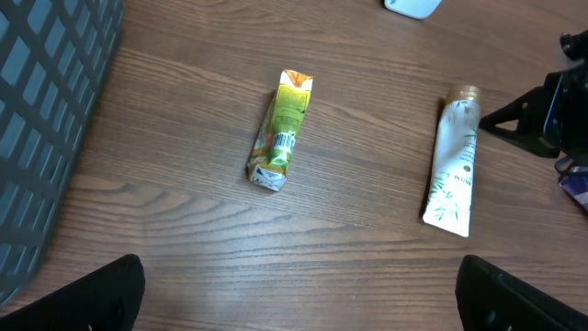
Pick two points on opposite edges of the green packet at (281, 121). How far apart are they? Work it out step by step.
Physical span ~ 13.9 cm
Endpoints: (263, 186), (295, 72)
Span in pixels = sqrt((295 - 263)**2 + (186 - 72)**2) = 118 px
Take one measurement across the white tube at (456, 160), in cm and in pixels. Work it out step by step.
Physical span ~ 5.1 cm
Endpoints: (434, 158), (473, 162)
Span in pixels = sqrt((473 - 434)**2 + (162 - 158)**2) = 39 px
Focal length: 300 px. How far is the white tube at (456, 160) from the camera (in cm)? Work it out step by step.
Depth = focal length * physical span / span in pixels = 300 * 5.1 / 39 = 39.2 cm
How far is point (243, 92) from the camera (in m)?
0.384
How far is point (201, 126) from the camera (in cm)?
35.6
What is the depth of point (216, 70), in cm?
38.3
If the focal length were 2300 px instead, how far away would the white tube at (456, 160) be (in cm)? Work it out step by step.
Depth = focal length * physical span / span in pixels = 2300 * 5.1 / 39 = 300.8 cm
